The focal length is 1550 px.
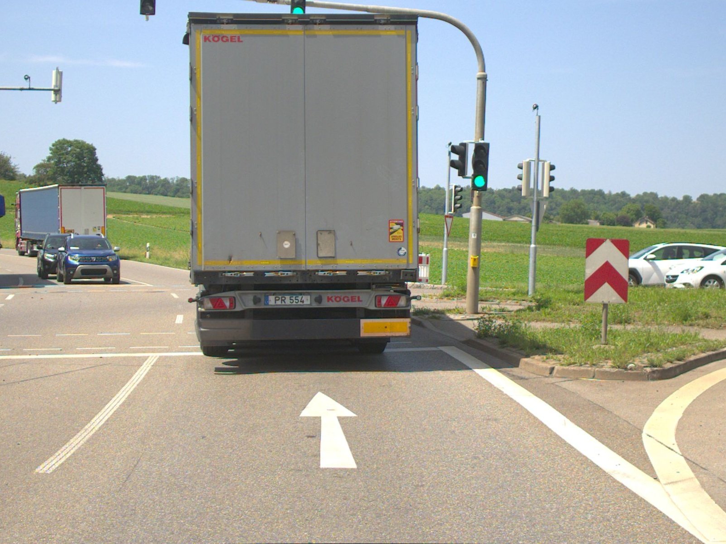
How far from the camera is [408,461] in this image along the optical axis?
10.9 m

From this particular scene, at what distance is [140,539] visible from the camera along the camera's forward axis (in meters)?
8.02

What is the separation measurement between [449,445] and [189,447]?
1948mm

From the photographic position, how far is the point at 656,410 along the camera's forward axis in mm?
14037

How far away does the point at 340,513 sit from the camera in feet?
28.7

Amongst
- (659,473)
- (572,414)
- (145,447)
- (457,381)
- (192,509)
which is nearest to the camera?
(192,509)

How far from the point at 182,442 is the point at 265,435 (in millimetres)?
830

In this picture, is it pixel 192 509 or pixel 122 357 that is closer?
pixel 192 509

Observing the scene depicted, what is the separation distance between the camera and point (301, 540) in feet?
26.4

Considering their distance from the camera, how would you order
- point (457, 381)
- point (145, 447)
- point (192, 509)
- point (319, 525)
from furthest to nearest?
point (457, 381), point (145, 447), point (192, 509), point (319, 525)

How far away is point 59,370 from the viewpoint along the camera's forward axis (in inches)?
700

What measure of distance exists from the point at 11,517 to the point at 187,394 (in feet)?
21.3

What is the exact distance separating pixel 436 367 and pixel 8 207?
3171cm

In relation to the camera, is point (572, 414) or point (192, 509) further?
point (572, 414)

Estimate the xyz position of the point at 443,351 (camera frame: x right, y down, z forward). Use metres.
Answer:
(1.06, 1.03, 20.49)

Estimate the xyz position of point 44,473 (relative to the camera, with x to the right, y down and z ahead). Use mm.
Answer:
(-2051, 1290, 10005)

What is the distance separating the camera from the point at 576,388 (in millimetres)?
15743

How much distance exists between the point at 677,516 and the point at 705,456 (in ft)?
9.02

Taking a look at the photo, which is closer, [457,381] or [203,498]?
[203,498]

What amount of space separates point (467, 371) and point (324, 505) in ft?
27.8

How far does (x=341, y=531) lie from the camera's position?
323 inches

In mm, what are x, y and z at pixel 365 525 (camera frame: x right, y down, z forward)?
(11, 1352, 8351)

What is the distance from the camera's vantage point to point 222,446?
11577 millimetres
